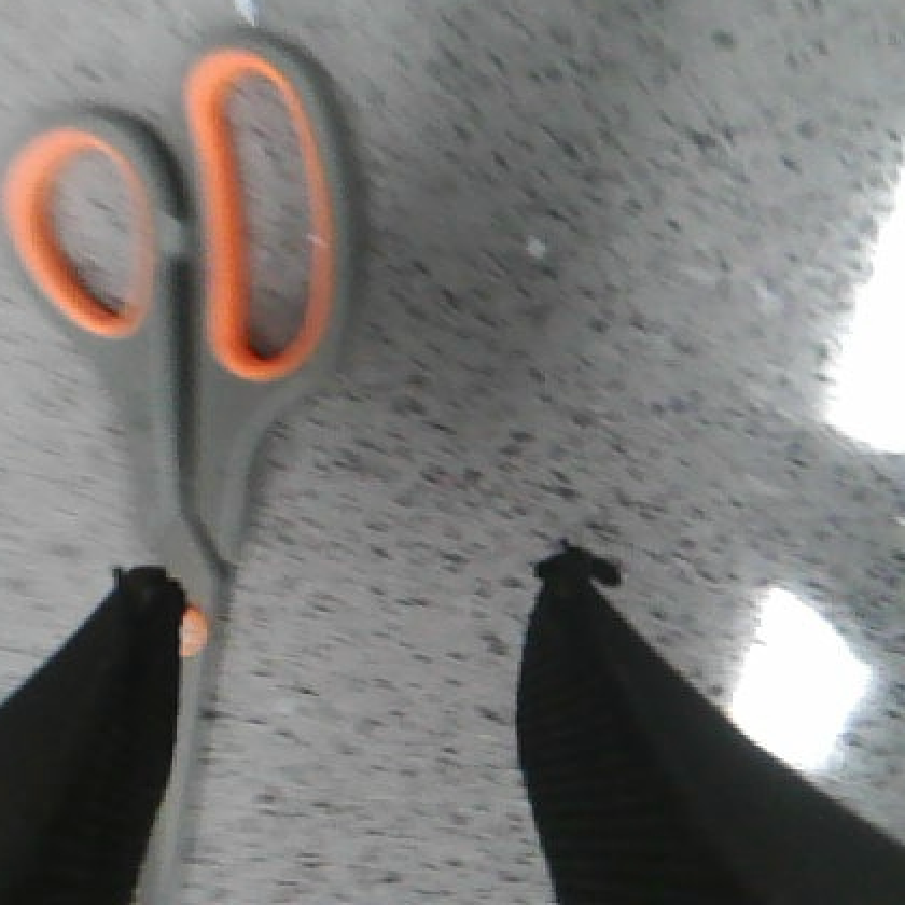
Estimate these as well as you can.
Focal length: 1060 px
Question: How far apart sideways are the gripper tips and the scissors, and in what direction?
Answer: Left 3.0 centimetres

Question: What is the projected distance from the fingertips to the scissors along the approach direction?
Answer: About 9.7 centimetres

